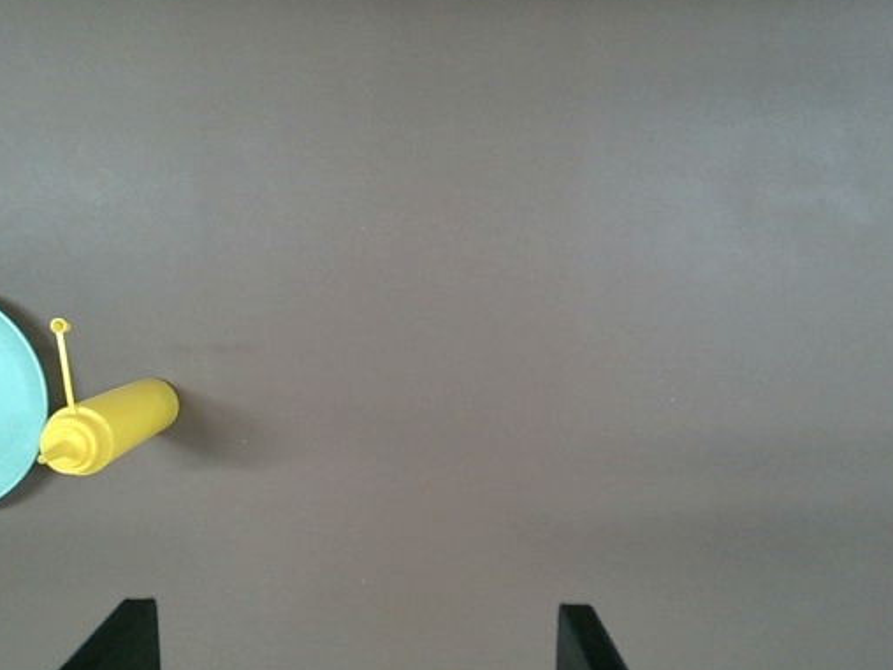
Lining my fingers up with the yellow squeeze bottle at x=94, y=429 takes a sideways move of 194 mm left.
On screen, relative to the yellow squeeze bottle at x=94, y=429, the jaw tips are lower.
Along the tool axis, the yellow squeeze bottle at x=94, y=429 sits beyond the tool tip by 285 mm.
